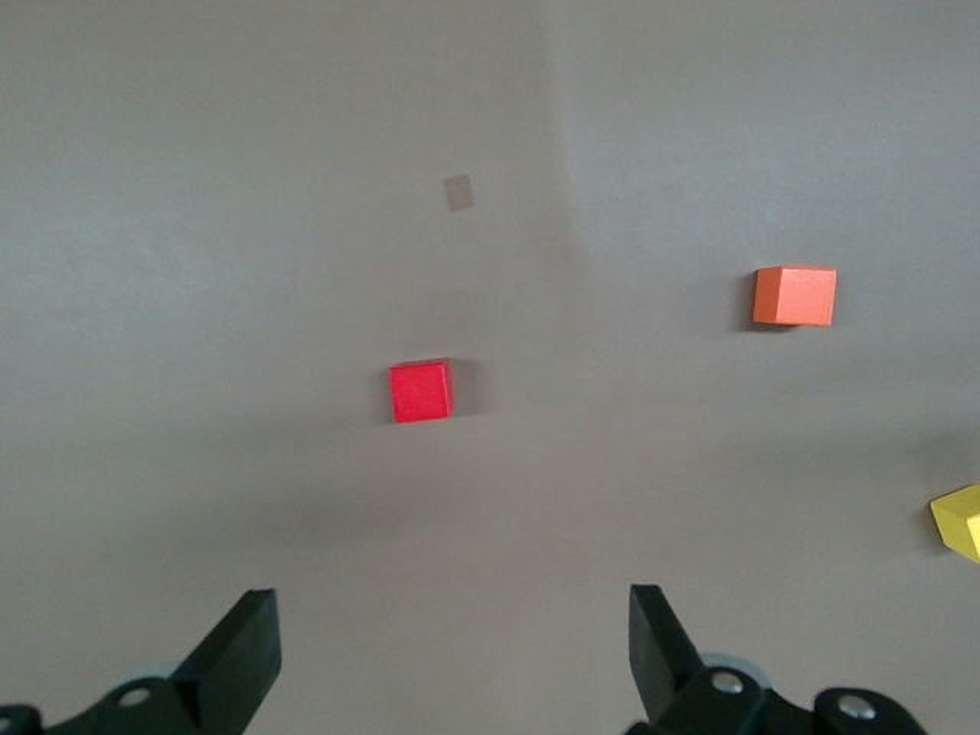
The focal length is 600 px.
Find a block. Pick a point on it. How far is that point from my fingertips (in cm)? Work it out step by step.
Where the fingertips would meet: pixel (457, 598), depth ≈ 16.4 cm
Block: pixel (793, 294), depth ≈ 50.7 cm
Forward = object depth - fingertip depth = 50.7 - 16.4 = 34.3 cm
Right of the fingertips ≈ 26.7 cm
Down from the fingertips ≈ -13.1 cm
Distance = √(forward² + right² + down²) = √(34.3² + 26.7² + (-13.1)²) = 45.4 cm
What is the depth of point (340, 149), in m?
0.54
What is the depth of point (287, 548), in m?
0.59
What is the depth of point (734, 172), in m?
0.54
